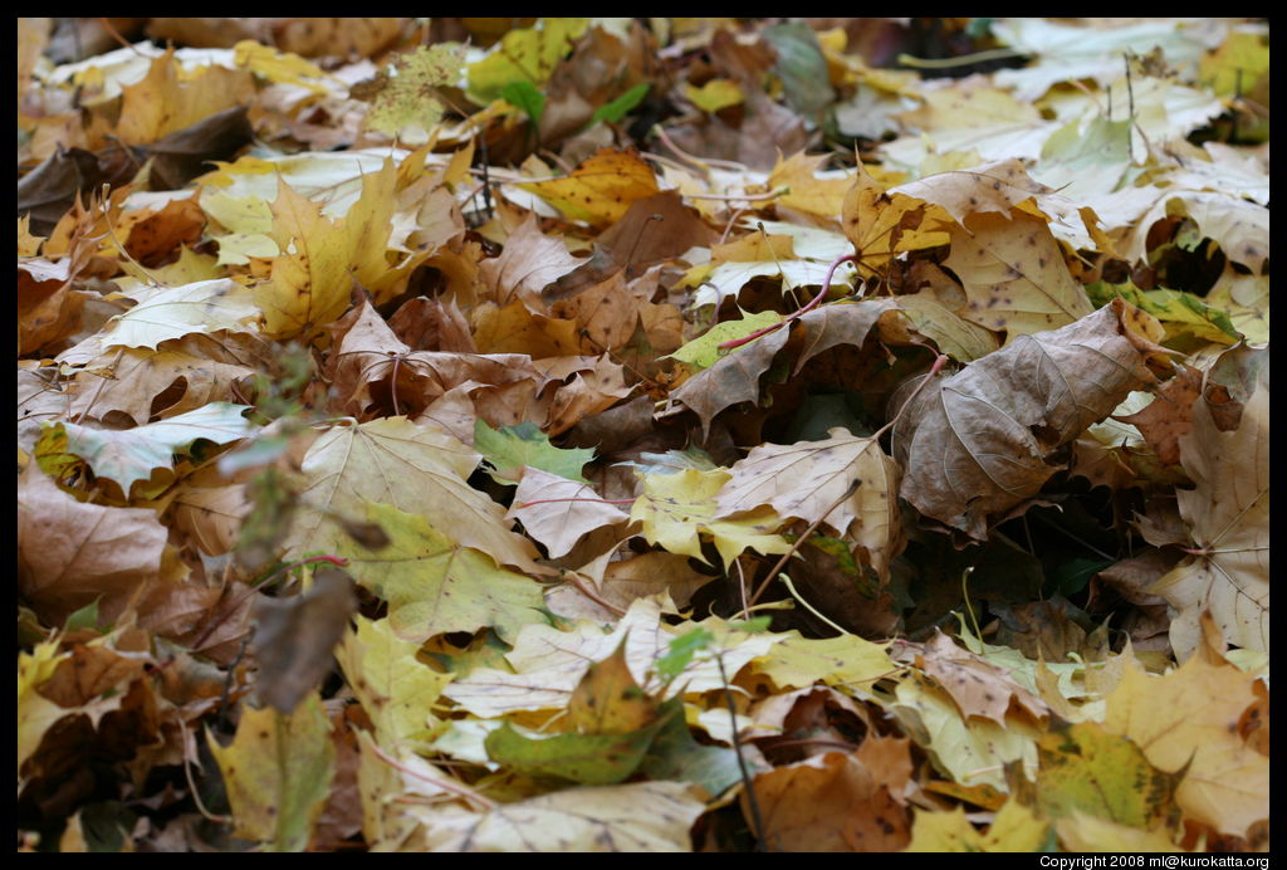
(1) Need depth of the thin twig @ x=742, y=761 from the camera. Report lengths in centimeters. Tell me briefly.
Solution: The distance from the camera to the thin twig @ x=742, y=761 is 73.8 cm.
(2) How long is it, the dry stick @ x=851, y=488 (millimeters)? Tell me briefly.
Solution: Measured end to end, the dry stick @ x=851, y=488 is approximately 170 mm.
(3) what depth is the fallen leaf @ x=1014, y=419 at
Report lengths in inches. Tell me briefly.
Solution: The fallen leaf @ x=1014, y=419 sits 35.8 in from the camera.
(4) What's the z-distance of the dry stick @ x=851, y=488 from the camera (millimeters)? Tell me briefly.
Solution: Seen from the camera, the dry stick @ x=851, y=488 lies at a depth of 889 mm.
